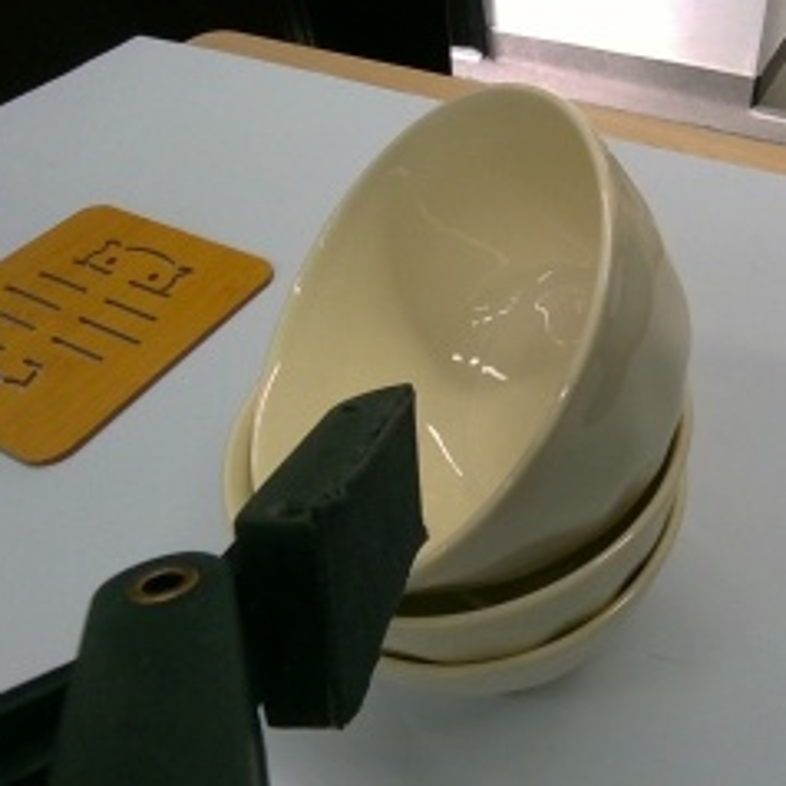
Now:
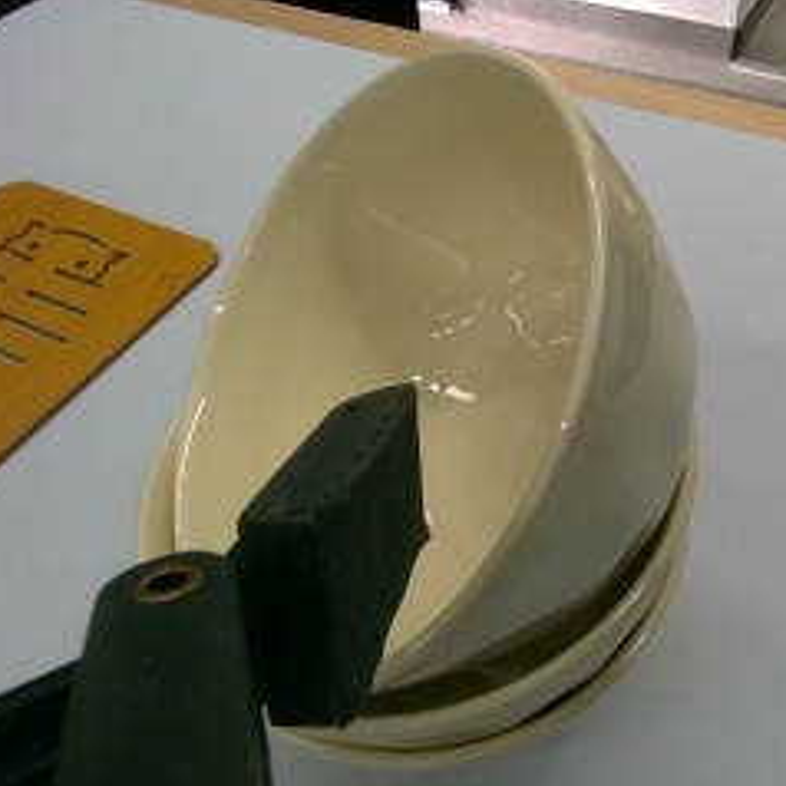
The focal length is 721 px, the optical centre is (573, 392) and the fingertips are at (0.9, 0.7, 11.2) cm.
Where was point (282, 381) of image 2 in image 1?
[342, 361]
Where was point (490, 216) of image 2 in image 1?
[522, 226]
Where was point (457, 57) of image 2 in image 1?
[495, 92]
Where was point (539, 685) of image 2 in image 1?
[549, 604]
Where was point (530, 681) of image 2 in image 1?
[539, 598]
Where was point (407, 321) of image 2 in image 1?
[452, 309]
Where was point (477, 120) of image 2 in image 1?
[514, 145]
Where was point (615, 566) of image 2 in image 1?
[609, 513]
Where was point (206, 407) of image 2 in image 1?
[279, 376]
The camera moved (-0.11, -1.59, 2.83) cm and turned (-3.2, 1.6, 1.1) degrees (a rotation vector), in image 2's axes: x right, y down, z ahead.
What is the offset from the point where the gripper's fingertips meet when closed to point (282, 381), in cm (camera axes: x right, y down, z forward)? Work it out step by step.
Match in image 1: (342, 361)
Lens distortion: small
Without the rotation = (342, 361) rotated by (3.2, -1.6, -1.1) degrees = (318, 325)
Parallax in y = 325 - 381 = -56 px
Pixels from centre = 325 - 392 = -67 px
Depth = (focal length * move down - pixels from centre * move ahead) / parallax = (721 * (-1.59) - (-67) * 2.83) / (-56) = (-1146.39 - (-189.61)) / (-56) = -956.78 / (-56) = 17.1 cm
Right of the camera = (x - centre x) * depth / focal length = (282 - 573) * 17.1 / 721 = -6.9 cm
Down from the camera = (y - centre y) * depth / focal length = (381 - 392) * 17.1 / 721 = -0.3 cm
From the fingertips = (right, down, depth) - fingertips = (-6.9, -0.3, 17.1) - (0.9, 0.7, 11.2) = (-7.8, -1.0, 5.9) cm
Would closing now pinch that exact spot? no
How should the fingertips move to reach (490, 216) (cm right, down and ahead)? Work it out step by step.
Match in image 1: (522, 226)
Lens distortion: small
Without the rotation = (522, 226) rotated by (3.2, -1.6, -1.1) degrees = (497, 184)
Parallax in y = 184 - 216 = -32 px
Pixels from centre = 184 - 392 = -208 px
Depth = (focal length * move down - pixels from centre * move ahead) / parallax = (721 * (-1.59) - (-208) * 2.83) / (-32) = (-1146.39 - (-588.64)) / (-32) = -557.75 / (-32) = 17.4 cm
Right of the camera = (x - centre x) * depth / focal length = (490 - 573) * 17.4 / 721 = -2.0 cm
Down from the camera = (y - centre y) * depth / focal length = (216 - 392) * 17.4 / 721 = -4.2 cm
From the fingertips = (right, down, depth) - fingertips = (-2.0, -4.2, 17.4) - (0.9, 0.7, 11.2) = (-2.9, -4.9, 6.2) cm
Would closing now pinch that exact spot? no
